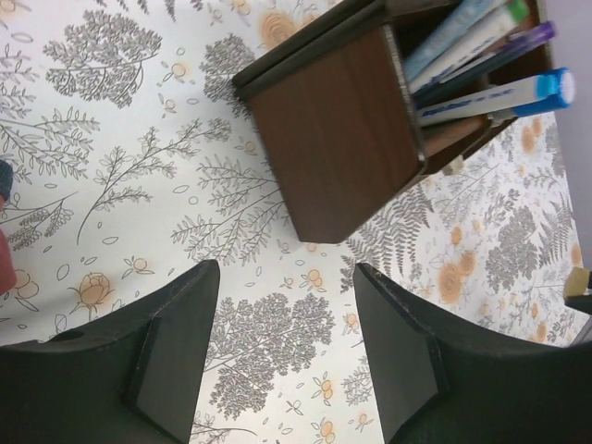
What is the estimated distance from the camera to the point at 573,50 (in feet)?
1.866

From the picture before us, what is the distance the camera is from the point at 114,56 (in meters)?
0.228

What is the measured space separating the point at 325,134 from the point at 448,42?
0.082 meters

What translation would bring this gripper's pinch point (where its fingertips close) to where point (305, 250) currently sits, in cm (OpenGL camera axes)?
(1.6, -0.3, -15.4)

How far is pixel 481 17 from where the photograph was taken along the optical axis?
0.623 ft

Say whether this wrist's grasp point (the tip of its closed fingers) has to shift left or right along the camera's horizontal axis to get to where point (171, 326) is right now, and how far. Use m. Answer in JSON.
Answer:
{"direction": "left", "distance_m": 0.029}

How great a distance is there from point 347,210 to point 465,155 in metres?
0.174

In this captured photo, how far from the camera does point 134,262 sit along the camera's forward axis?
230 mm

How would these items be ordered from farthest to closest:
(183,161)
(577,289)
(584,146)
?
1. (584,146)
2. (577,289)
3. (183,161)

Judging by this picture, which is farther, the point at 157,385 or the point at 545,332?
the point at 545,332

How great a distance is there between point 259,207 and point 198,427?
0.162m

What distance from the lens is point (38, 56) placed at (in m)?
0.206

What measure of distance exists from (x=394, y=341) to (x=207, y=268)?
72mm

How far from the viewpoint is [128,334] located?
7.4cm

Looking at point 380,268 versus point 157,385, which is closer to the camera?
point 157,385

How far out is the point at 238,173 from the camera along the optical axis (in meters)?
0.272

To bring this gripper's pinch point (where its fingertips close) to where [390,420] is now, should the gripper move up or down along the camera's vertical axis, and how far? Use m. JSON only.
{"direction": "down", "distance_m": 0.035}

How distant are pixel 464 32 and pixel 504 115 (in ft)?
0.336

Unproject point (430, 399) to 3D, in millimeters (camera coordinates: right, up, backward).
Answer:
(28, -34, -70)

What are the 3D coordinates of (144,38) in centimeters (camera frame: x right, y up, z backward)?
(-9.5, 12.4, -23.8)

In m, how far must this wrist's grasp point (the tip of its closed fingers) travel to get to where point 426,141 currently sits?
0.109

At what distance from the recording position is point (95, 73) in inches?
8.72

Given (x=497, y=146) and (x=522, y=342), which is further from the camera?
(x=497, y=146)

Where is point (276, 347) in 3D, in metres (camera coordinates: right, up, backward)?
(-0.010, -0.096, -0.285)

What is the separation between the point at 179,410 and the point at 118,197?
0.163 m

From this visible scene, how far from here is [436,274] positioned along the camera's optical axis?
15.72 inches

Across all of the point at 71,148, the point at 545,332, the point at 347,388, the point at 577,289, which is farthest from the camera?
the point at 545,332
